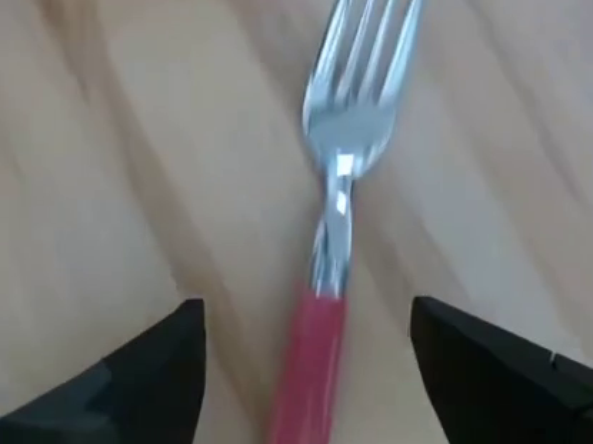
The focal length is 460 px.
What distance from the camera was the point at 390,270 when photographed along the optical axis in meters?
0.13

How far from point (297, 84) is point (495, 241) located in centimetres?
7.1

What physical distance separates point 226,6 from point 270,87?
0.03m

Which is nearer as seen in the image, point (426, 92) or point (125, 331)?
point (125, 331)

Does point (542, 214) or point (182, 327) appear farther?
point (542, 214)

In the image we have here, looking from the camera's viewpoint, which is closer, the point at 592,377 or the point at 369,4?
the point at 592,377

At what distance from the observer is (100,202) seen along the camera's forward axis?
114 mm

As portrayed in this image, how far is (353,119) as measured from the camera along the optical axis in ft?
0.43

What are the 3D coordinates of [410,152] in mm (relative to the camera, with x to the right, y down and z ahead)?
(32, -20, 134)

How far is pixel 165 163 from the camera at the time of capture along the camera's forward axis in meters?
0.12

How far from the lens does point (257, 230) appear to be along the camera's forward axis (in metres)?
0.12

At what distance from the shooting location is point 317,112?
0.13m

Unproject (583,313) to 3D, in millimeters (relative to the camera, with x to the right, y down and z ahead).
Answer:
(82, 26, 137)

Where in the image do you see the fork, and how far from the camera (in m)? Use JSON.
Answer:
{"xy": [330, 243], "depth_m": 0.125}

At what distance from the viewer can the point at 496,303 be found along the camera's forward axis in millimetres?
132

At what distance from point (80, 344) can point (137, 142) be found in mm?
53

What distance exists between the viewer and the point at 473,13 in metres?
0.15

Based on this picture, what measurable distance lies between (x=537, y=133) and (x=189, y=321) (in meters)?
0.12
